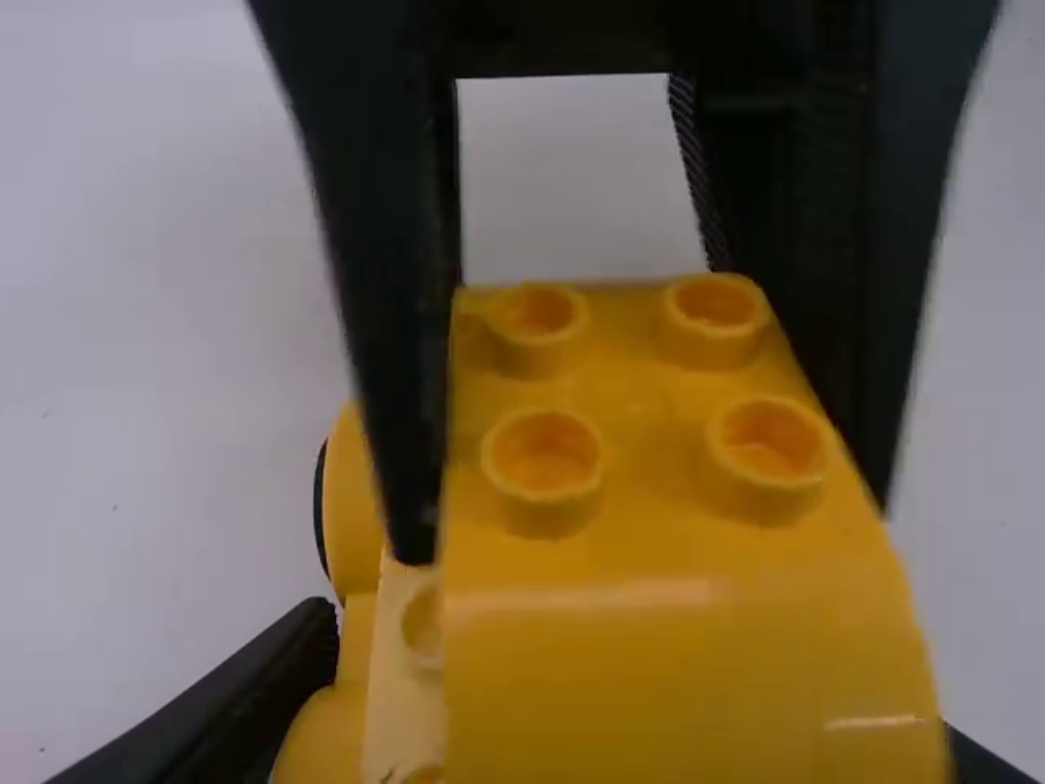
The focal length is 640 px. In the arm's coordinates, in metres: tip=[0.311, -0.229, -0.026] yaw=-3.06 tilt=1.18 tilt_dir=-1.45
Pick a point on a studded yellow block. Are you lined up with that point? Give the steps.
Studded yellow block: pixel (653, 428)
Where the gripper would land if it went straight down: (539, 629)
Gap right in the picture ≈ 0.015 m
Gap up in the picture ≈ -0.003 m
Picture right, in the arm's axes = (cos(yaw), sin(yaw)) = (cos(-3.06), sin(-3.06)) = (-0.997, -0.082)
Picture up, in the arm's axes = (-sin(yaw), cos(yaw)) = (0.082, -0.997)
Move = gap right × picture right + gap up × picture up = 0.015 × (-0.997, -0.082) + (-0.003) × (0.082, -0.997) = (-0.015, 0.002) m
Target = tip + move = (0.311, -0.229) + (-0.015, 0.002) = (0.296, -0.227) m
Distance to move = √((-0.015)² + 0.002²) = 0.015 m
Lined up (within 0.02 m)? 0.015 < 0.02, so yes
